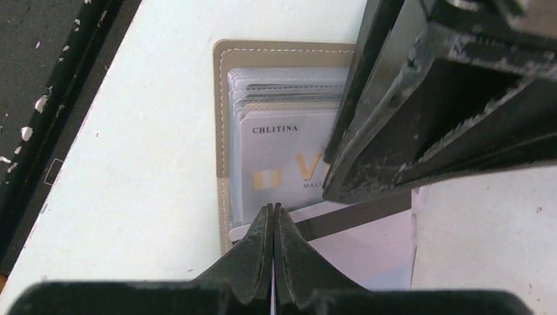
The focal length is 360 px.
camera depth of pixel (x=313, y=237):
6.3 inches
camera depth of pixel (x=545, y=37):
2.5 inches
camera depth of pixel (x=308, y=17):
6.2 inches
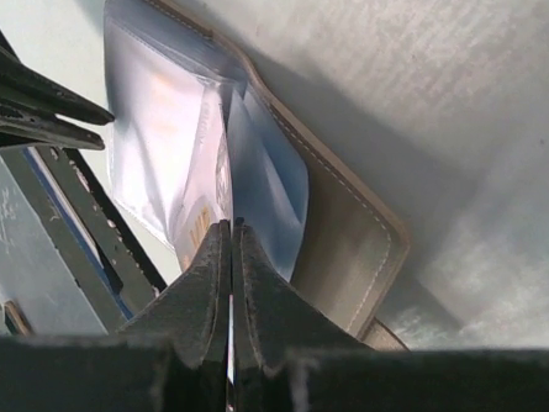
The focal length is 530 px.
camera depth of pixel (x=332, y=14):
5.6 inches
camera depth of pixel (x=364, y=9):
5.3 inches
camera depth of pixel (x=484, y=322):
5.9 inches
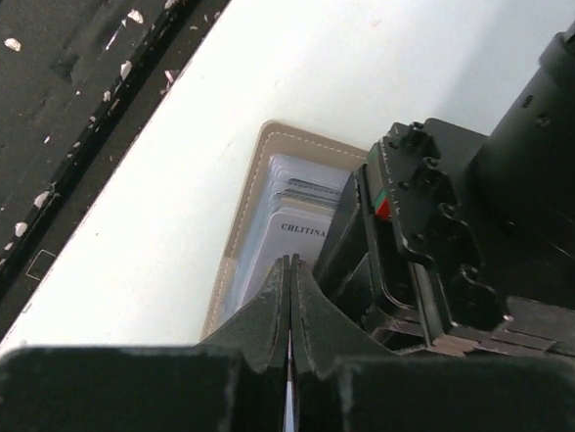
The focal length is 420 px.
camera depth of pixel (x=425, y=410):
1.2 inches
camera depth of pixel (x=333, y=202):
6.3 inches
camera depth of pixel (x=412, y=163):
4.8 inches
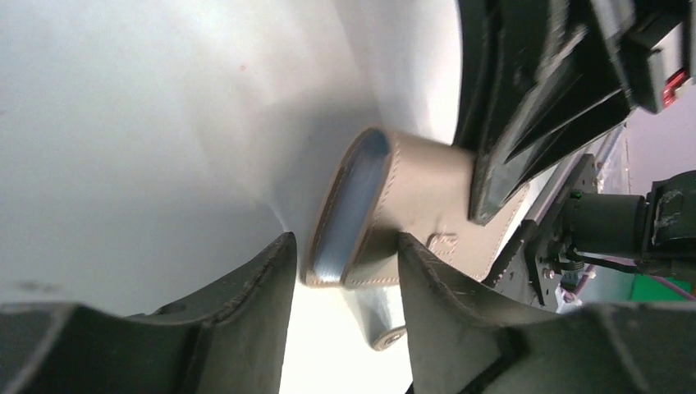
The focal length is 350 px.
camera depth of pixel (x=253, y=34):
5.4 inches
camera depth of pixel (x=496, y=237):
7.6 inches
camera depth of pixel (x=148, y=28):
4.5 inches
